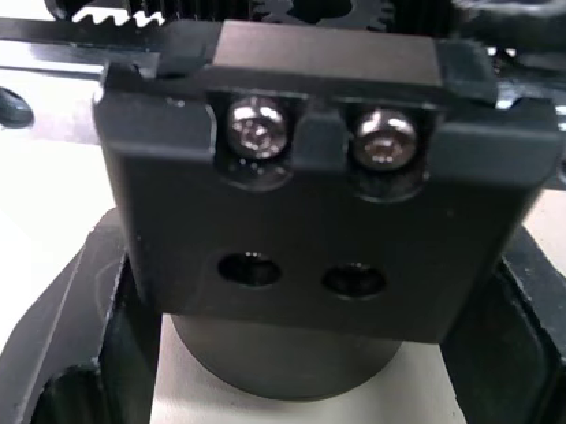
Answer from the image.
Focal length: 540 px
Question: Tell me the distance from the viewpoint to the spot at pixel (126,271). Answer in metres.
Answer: roughly 0.067 metres

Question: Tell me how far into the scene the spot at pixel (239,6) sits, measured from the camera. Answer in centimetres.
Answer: roughly 7.5 centimetres

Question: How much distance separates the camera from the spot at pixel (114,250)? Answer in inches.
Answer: roughly 2.7 inches

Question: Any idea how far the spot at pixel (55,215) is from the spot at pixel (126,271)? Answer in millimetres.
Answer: roughly 55 millimetres

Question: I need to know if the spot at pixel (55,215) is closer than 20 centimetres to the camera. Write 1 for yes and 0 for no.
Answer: 1

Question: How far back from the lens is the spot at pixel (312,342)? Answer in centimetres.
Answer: roughly 8.2 centimetres

